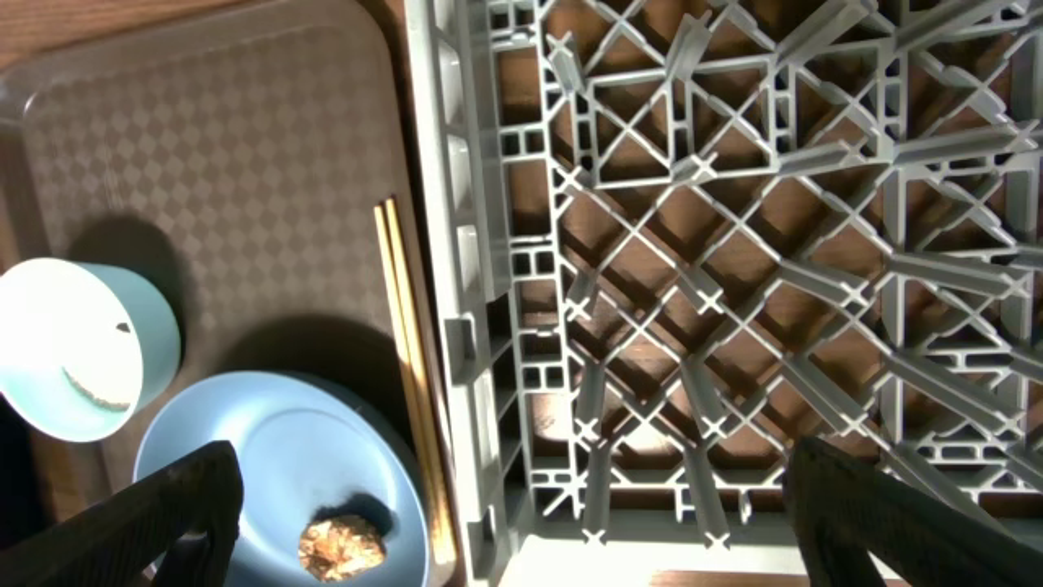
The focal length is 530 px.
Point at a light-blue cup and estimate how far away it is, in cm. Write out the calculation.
Location: (88, 325)
Opposite edges: (90, 264), (90, 441)
Size in pixels = 441 − 264 = 177 px
Physical size ≈ 12.0 cm
Distance = focal length × physical size / size in pixels = 530 × 12.0 / 177 = 35.9 cm
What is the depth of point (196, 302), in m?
0.363
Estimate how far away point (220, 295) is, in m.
0.358
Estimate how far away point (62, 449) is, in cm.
41.2
